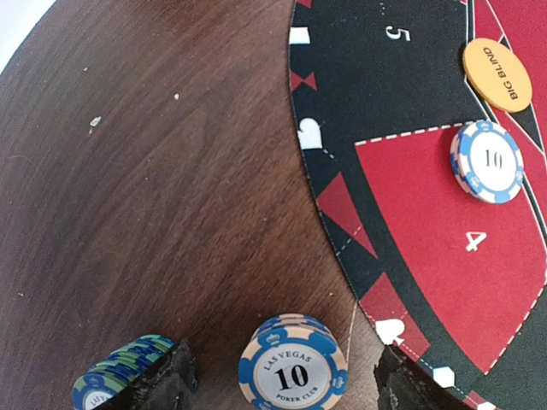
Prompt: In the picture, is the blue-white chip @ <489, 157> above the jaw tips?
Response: Yes.

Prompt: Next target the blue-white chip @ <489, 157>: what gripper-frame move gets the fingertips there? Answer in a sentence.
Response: My fingers reach the blue-white chip @ <489, 157> once I move 94 mm right, 66 mm up and 46 mm forward.

